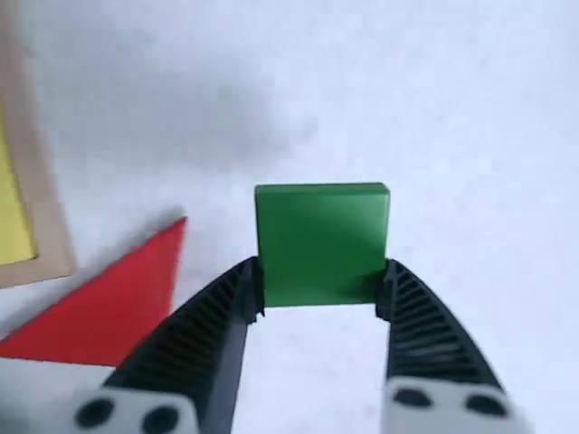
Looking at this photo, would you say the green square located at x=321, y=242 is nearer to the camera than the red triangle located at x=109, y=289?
yep
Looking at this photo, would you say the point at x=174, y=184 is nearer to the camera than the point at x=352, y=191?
nope
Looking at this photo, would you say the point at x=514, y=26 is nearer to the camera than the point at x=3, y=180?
nope
